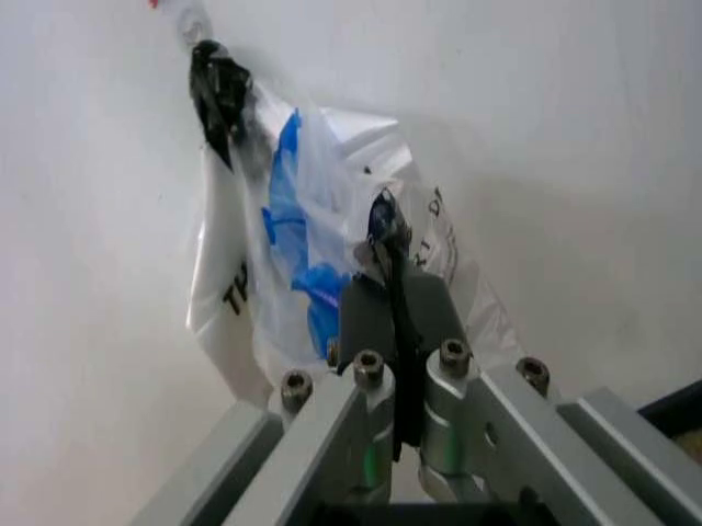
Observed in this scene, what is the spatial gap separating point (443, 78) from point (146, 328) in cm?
45.1

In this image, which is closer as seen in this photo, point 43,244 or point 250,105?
point 250,105

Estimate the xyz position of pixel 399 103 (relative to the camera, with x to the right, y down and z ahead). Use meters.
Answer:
(0.059, -0.136, 0.392)

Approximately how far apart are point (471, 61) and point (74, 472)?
73.3 cm

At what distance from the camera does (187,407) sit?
0.519 m

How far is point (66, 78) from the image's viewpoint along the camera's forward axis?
1.334ft

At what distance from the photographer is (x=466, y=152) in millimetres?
401

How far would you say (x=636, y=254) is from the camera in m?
0.419

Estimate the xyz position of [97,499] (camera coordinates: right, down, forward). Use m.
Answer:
(-0.411, 0.286, 0.582)

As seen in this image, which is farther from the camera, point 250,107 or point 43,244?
point 43,244

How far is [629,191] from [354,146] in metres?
0.318

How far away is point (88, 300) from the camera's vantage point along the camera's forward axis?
1.587ft

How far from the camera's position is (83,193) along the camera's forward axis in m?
0.443

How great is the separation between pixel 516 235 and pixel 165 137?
1.395 feet

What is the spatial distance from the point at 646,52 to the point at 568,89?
3.06 inches

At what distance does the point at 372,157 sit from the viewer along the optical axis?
0.357 meters

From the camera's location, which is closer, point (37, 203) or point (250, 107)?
point (250, 107)

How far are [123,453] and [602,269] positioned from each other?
705 mm

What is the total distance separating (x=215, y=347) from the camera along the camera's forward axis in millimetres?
404

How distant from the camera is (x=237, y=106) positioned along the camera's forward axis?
1.233 feet

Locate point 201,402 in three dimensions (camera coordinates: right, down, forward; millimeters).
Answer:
(-210, 147, 515)
